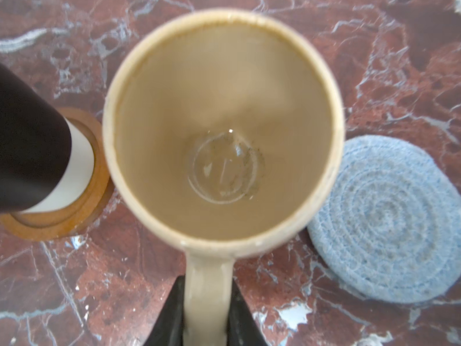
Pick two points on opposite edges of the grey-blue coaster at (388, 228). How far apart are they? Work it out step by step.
Physical span ≈ 10.8 cm
Opposite edges: (364, 294), (427, 154)
Apparent span = √((427 − 364)² + (294 − 154)²) = 154 px
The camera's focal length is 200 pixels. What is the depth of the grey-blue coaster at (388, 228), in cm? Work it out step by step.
Depth = focal length × physical span / apparent span = 200 × 10.8 / 154 = 14.0 cm
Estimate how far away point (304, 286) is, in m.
0.14
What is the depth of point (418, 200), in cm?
14.0
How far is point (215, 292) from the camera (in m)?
0.07
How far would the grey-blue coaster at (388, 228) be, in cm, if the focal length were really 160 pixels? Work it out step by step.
Depth = focal length × physical span / apparent span = 160 × 10.8 / 154 = 11.2 cm
